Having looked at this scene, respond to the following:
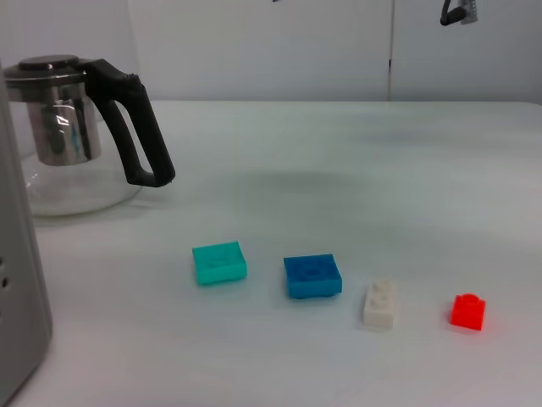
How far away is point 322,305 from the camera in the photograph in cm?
30.2

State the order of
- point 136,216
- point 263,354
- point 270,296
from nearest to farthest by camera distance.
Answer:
point 263,354 → point 270,296 → point 136,216

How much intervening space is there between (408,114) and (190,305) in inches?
18.88

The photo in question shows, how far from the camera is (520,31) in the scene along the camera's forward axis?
693 mm

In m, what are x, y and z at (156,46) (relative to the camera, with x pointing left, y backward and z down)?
(0.170, -0.808, -0.251)

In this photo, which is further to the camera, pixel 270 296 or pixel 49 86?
pixel 49 86

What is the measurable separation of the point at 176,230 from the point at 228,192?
0.262 ft

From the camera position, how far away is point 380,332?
0.910 ft

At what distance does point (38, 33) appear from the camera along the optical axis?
607 mm

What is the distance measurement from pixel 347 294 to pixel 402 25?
21.23 inches

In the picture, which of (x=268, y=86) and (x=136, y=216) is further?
(x=268, y=86)

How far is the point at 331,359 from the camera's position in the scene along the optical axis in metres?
0.260

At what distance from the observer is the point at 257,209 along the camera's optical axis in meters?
0.433

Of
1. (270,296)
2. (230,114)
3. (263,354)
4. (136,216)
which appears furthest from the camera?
(230,114)

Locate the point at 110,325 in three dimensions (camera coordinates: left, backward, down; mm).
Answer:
(88, -295, 67)

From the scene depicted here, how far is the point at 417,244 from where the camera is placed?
363 millimetres

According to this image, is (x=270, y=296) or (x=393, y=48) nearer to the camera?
(x=270, y=296)

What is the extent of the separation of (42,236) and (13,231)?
0.186m

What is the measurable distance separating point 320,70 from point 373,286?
1.779 feet

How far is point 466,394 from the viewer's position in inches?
9.26

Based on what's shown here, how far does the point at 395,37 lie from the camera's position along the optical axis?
739mm

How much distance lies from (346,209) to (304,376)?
0.197m

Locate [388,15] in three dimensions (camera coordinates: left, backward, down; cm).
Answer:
(-17.2, -73.1, -26.9)
